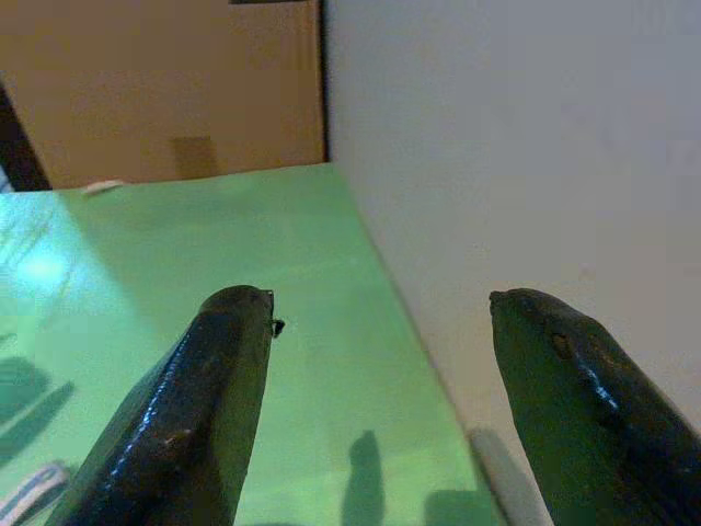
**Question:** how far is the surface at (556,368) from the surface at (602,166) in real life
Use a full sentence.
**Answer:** Between the surface at (602,166) and the surface at (556,368), the distance is 0.088 metres.

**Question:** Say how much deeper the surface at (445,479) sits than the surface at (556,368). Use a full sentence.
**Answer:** The additional distance from the camera to the surface at (445,479), beyond the surface at (556,368), is 0.151 metres.

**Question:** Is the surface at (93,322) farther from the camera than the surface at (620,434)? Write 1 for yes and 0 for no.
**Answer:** 1

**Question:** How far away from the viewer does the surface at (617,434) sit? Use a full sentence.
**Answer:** Along the camera's viewing axis, the surface at (617,434) is 0.061 metres out.

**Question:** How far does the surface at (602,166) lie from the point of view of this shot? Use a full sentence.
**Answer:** The image puts the surface at (602,166) at a depth of 0.134 metres.

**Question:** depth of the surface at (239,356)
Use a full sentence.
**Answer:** The z-distance from the camera to the surface at (239,356) is 0.069 metres.

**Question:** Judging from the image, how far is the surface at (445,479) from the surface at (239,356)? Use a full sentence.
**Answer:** Measured point to point, the surface at (445,479) and the surface at (239,356) are 0.193 metres apart.

